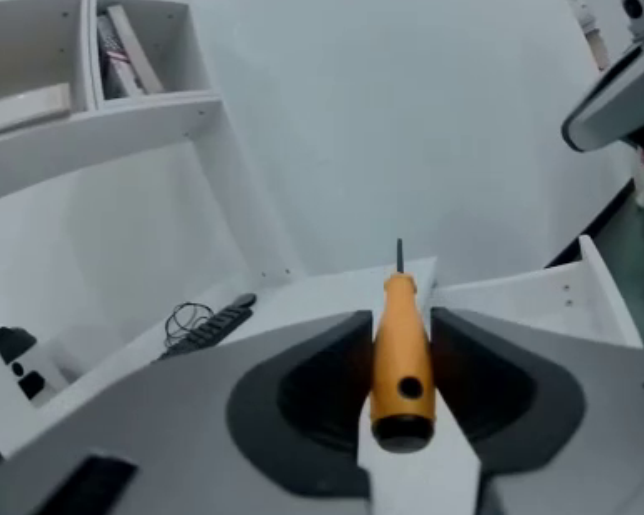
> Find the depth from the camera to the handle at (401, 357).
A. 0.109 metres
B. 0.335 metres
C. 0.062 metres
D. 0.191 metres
A. 0.109 metres
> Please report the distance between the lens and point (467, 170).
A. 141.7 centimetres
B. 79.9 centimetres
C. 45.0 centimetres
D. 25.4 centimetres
B. 79.9 centimetres
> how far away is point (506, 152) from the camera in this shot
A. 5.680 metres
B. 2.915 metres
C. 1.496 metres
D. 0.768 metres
D. 0.768 metres
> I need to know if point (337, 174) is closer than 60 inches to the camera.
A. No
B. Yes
B. Yes
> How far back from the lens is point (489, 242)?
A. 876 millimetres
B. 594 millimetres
A. 876 millimetres
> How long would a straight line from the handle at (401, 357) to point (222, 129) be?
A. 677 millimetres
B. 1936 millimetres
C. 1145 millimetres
A. 677 millimetres
